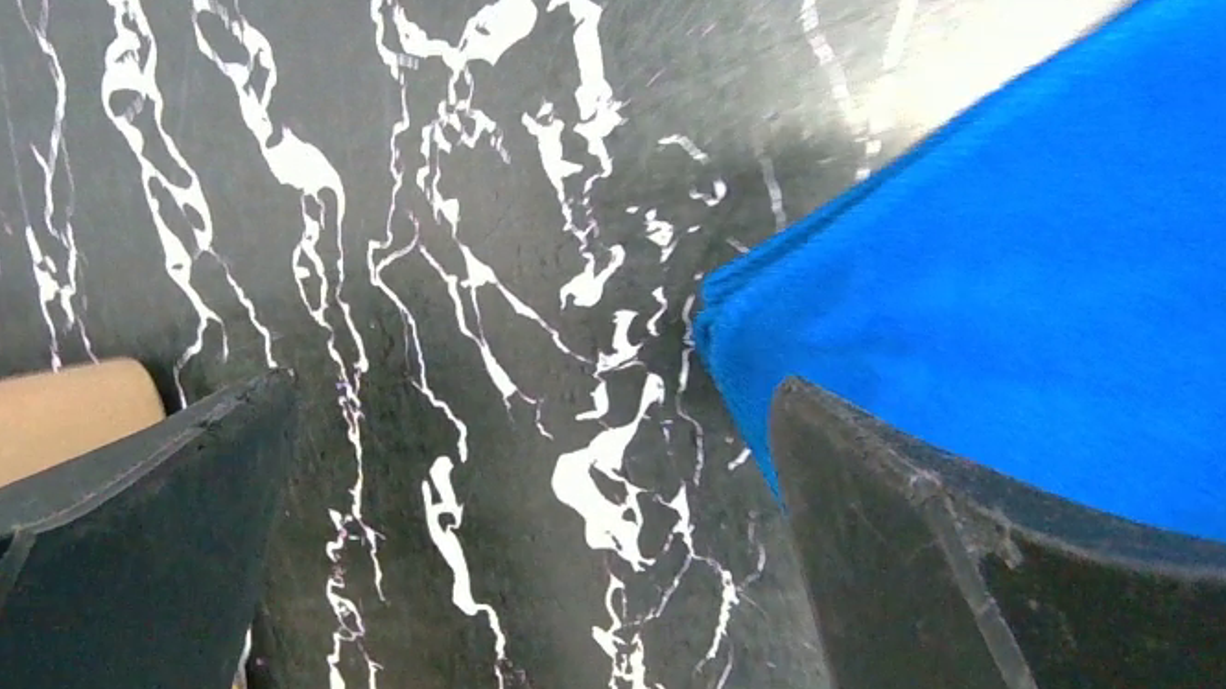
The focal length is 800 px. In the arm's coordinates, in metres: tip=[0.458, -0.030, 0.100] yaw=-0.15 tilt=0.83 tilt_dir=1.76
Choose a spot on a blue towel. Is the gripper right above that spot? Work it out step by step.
Blue towel: at (1059, 295)
Going straight down, the gripper lands at: (632, 329)
Error right in the picture ~ 0.101 m
Error up in the picture ~ 0.015 m
Picture right, in the arm's axes = (cos(yaw), sin(yaw)) = (cos(-0.15), sin(-0.15)) = (0.989, -0.149)
Picture up, in the arm's axes = (-sin(yaw), cos(yaw)) = (0.149, 0.989)
Move = error right * picture right + error up * picture up = 0.101 * (0.989, -0.149) + 0.015 * (0.149, 0.989) = (0.102, 0.000) m
Goal = tip + move = (0.458, -0.030) + (0.102, 0.000) = (0.560, -0.030) m
Length of the move = sqrt(0.102**2 + 0.000**2) = 0.102 m
Lined up (within 0.02 m)? 0.102 >= 0.02, so no
